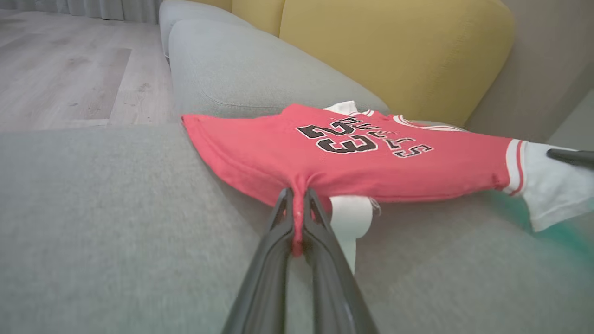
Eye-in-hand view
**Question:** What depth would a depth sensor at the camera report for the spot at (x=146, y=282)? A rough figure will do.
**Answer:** 0.12 meters.

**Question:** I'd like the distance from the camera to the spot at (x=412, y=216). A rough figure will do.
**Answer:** 0.21 meters.

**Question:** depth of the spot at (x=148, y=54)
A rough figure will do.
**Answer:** 1.69 meters.

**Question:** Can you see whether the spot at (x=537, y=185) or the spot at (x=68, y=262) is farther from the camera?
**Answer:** The spot at (x=537, y=185).

